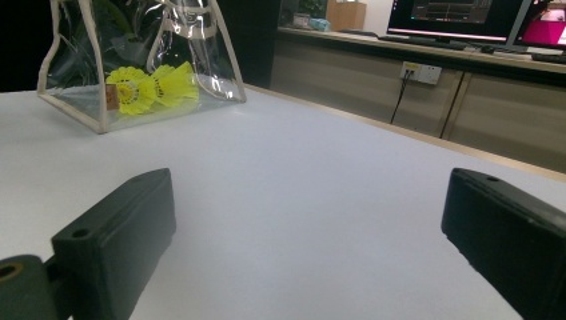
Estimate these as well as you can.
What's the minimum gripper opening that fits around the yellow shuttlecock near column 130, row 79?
4.9 cm
